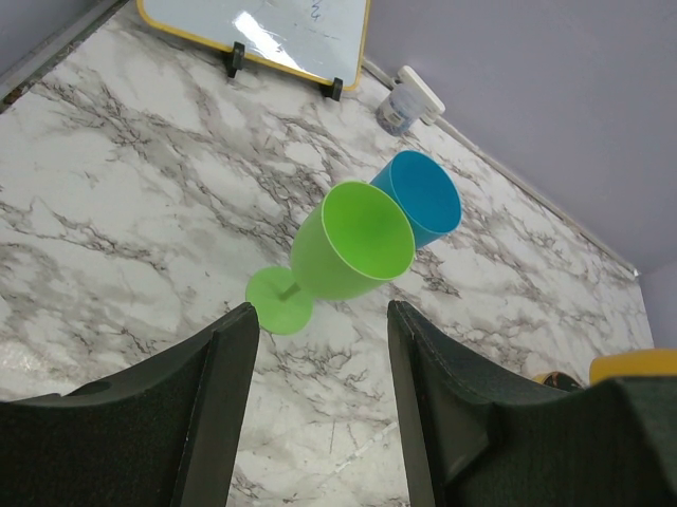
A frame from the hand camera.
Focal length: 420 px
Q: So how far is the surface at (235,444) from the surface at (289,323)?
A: approx. 31.3 cm
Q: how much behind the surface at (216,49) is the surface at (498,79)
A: approx. 17.3 cm
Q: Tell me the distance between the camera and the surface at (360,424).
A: approx. 42.5 cm
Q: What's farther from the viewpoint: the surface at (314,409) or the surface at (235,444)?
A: the surface at (314,409)
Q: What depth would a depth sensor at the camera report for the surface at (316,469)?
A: approx. 38.3 cm
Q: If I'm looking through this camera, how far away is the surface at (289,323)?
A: approx. 42.6 cm
